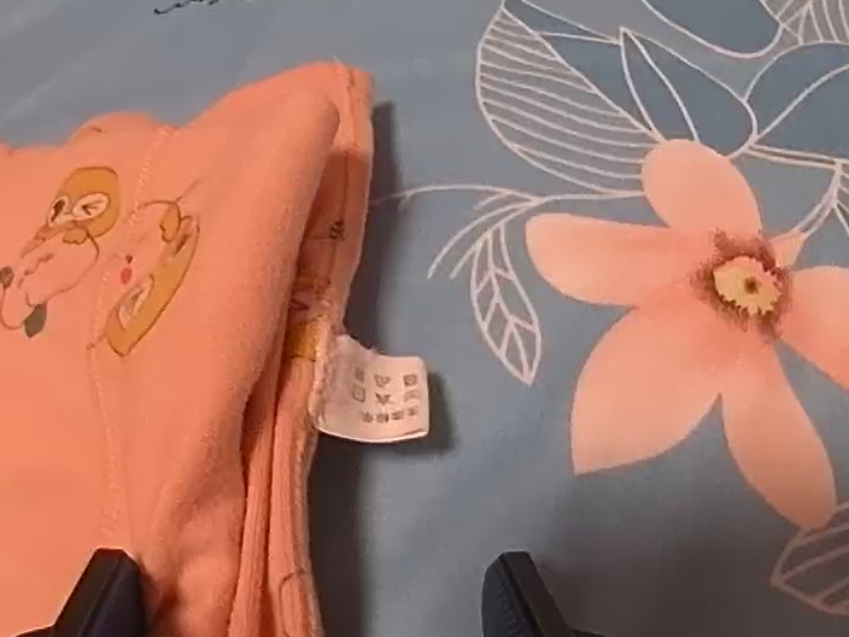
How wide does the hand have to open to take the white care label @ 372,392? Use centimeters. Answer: 2.1cm
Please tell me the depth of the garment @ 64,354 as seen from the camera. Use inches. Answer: 6.3in
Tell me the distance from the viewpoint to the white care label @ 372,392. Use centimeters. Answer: 14.2cm
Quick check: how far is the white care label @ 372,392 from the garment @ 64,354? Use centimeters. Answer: 7.0cm
